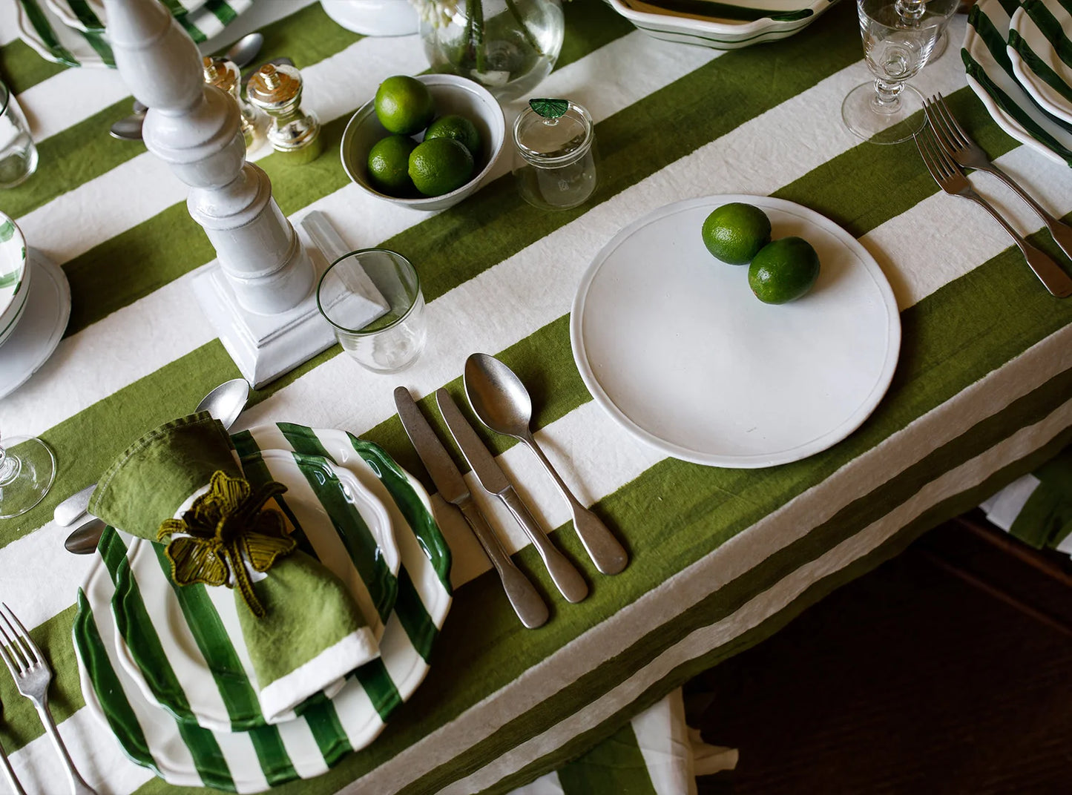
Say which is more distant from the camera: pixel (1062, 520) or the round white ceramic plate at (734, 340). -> pixel (1062, 520)
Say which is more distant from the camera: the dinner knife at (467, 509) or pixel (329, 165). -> pixel (329, 165)
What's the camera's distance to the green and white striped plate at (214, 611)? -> 91.3 centimetres
